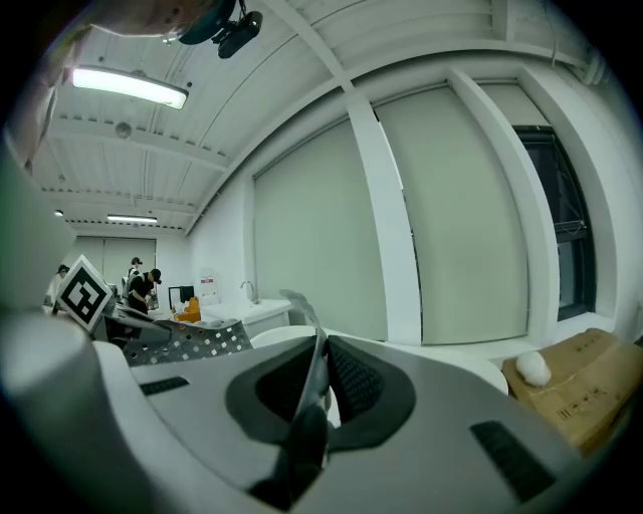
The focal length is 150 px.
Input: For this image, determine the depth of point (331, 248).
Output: 130 cm
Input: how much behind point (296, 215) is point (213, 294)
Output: 67 cm
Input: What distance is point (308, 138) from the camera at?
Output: 142 cm
